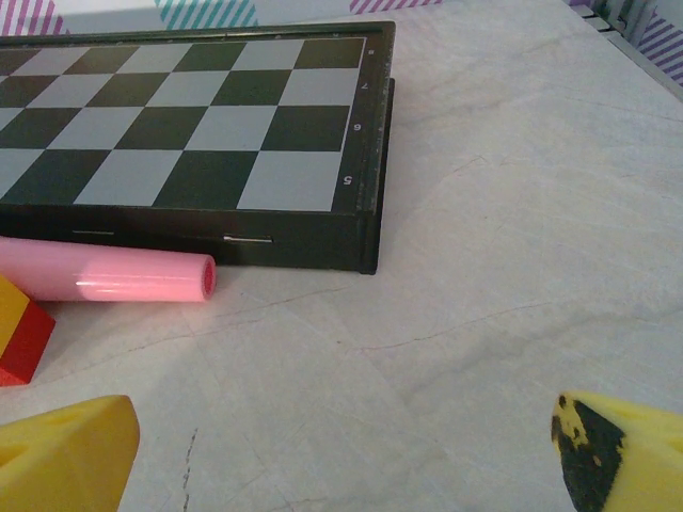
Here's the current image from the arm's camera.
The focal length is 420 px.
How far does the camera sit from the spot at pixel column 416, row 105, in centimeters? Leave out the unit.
28.9

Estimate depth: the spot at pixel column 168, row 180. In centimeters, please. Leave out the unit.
19.5

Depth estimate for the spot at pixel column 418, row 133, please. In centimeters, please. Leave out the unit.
26.8

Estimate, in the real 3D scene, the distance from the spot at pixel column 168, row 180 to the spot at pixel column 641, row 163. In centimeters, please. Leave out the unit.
25.4

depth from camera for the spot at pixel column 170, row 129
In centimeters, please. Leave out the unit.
22.2

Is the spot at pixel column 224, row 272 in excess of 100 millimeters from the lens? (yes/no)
Yes.

